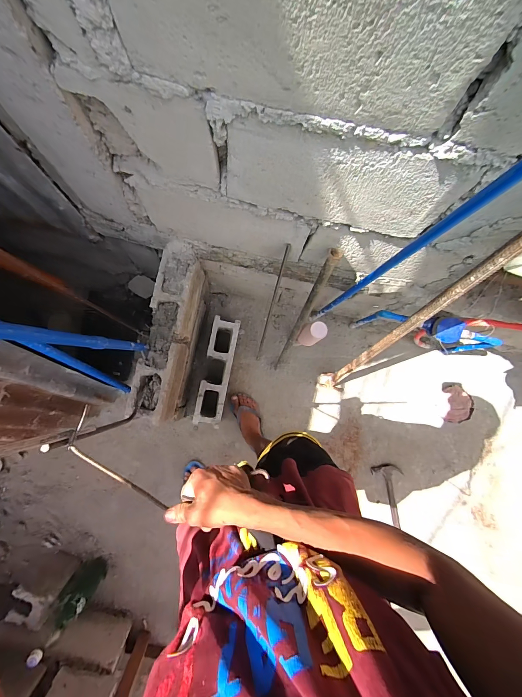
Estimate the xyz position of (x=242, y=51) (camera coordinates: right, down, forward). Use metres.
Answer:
(-0.020, -0.330, 0.338)

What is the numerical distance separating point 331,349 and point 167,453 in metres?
0.790

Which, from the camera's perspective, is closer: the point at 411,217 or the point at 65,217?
the point at 411,217

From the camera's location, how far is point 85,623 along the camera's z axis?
1.041 meters

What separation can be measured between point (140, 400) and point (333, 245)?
24.73 inches

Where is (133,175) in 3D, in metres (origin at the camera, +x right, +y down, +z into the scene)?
(-0.260, -0.354, 0.622)

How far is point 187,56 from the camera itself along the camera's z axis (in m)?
0.354

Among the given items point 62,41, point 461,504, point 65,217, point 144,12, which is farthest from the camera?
point 461,504

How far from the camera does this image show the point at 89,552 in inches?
45.96

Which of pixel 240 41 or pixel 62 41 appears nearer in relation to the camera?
pixel 240 41

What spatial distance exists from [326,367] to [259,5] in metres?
1.103

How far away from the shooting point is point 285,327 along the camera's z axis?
1286mm

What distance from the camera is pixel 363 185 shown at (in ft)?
1.672

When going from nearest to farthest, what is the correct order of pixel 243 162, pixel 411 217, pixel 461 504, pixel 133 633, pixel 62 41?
1. pixel 62 41
2. pixel 243 162
3. pixel 411 217
4. pixel 133 633
5. pixel 461 504

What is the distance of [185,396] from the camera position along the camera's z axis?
3.986 ft

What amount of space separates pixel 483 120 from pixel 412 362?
1067mm

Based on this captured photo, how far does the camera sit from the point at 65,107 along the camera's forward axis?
1.526 ft

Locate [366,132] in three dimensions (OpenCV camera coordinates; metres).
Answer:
(0.143, -0.293, 0.413)

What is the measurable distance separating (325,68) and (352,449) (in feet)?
3.978

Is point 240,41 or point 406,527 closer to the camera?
point 240,41

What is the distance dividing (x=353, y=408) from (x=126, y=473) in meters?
0.934

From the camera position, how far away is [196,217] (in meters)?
0.732

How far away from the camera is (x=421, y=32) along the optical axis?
29.4 centimetres
